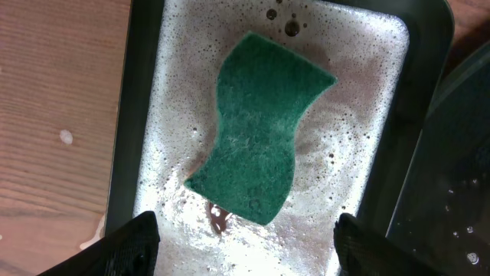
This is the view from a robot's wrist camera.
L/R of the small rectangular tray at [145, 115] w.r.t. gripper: left
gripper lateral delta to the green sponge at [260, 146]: right 0.010 meters
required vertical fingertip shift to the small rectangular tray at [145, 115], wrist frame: up 0.007 meters
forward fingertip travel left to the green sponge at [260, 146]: 0.075 meters
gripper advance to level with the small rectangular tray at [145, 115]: 0.101 meters
